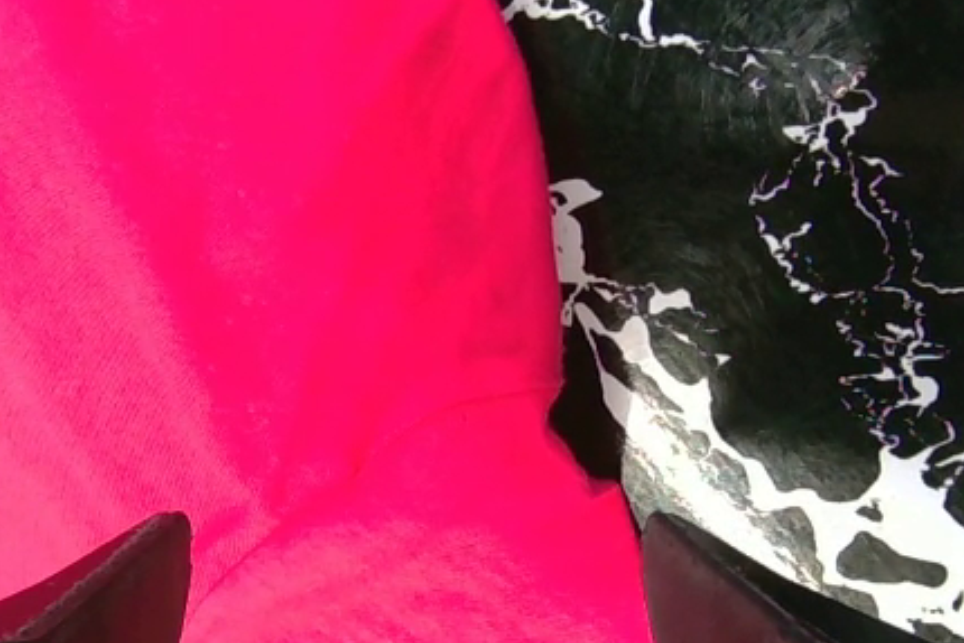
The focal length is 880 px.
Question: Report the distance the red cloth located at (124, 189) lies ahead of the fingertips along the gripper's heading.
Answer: Estimated 3.4 inches.

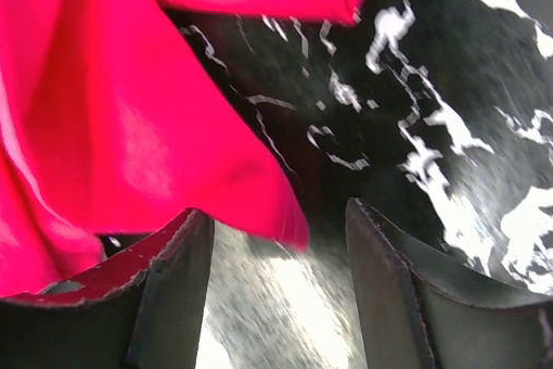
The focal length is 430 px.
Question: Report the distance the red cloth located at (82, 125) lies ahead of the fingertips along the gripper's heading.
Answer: Estimated 0.4 inches.

